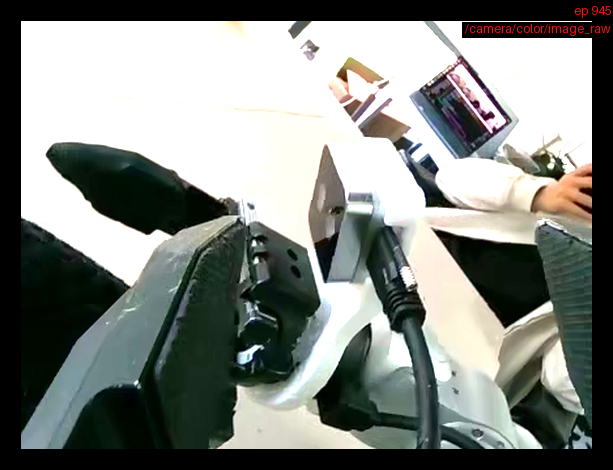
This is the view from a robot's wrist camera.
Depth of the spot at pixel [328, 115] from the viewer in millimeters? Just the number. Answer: 712
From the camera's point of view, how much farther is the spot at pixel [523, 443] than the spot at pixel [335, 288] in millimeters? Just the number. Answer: 66
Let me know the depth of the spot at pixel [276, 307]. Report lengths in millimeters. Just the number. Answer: 184
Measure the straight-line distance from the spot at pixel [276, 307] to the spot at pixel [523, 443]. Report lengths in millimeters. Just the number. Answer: 161
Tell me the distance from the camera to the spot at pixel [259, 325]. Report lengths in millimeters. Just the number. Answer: 181
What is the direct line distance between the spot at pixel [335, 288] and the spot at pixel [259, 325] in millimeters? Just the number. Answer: 31
